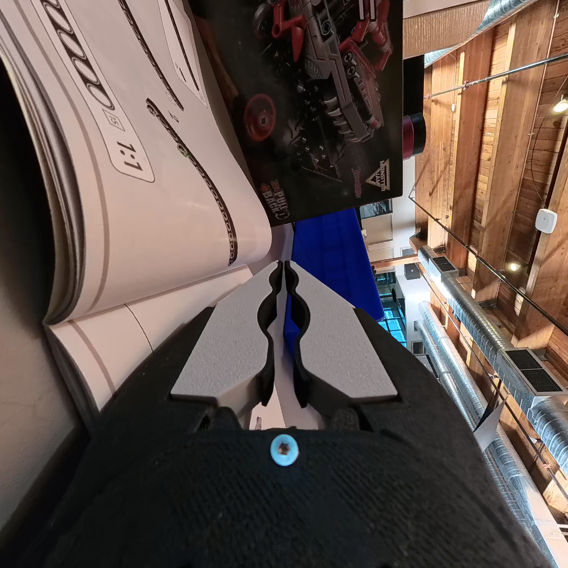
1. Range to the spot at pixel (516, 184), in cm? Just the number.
355.5
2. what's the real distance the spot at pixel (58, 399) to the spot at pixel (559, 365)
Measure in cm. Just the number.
524.6
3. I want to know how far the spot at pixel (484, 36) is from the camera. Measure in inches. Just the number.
139.9
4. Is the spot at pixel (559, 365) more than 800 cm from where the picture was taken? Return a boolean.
False
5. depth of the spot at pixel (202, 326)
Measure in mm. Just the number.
85
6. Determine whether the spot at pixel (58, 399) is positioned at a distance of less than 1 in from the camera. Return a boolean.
False
